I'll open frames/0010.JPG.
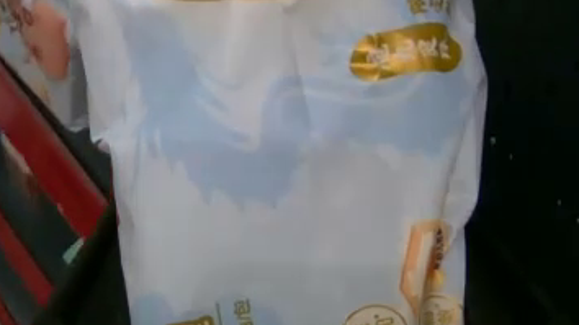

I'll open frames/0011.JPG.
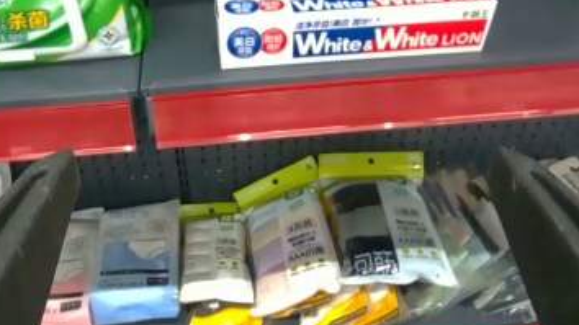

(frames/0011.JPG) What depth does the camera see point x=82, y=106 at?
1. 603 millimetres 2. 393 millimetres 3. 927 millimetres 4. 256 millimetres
2. 393 millimetres
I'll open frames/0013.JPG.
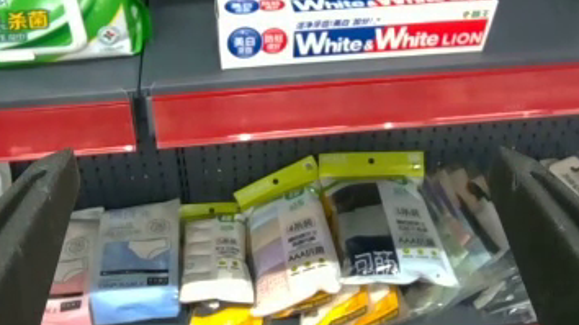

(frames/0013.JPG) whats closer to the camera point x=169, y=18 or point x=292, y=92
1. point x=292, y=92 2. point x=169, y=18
1. point x=292, y=92
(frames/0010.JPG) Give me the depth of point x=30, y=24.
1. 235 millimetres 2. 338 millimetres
2. 338 millimetres
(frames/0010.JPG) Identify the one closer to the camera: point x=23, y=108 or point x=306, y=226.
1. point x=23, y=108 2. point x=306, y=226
2. point x=306, y=226
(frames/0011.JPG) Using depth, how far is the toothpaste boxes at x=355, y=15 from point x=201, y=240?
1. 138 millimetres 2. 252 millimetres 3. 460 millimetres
3. 460 millimetres
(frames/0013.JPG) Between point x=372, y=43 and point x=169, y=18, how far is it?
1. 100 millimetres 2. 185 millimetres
2. 185 millimetres
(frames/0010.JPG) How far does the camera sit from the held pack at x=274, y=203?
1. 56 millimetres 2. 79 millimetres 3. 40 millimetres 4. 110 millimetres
2. 79 millimetres
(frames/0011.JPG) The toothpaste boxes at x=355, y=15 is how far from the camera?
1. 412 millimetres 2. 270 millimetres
1. 412 millimetres
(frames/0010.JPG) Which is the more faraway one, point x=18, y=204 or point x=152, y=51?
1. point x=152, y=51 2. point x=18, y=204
2. point x=18, y=204
